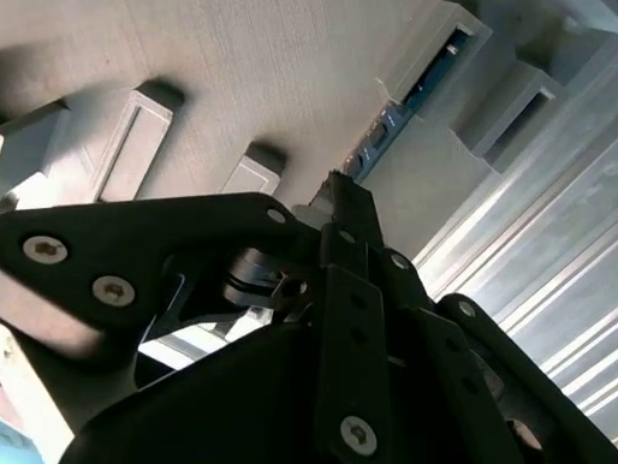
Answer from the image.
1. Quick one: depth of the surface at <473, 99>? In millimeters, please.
About 182mm from the camera.
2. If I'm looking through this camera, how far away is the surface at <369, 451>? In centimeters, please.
It's 6.5cm away.
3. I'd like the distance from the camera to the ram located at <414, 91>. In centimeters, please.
It's about 16.1cm away.
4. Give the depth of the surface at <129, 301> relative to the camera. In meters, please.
It's roughly 0.077m from the lens.
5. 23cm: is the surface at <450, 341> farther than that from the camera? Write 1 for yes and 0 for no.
0
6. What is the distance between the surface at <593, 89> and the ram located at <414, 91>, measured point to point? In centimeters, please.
Close to 7.9cm.
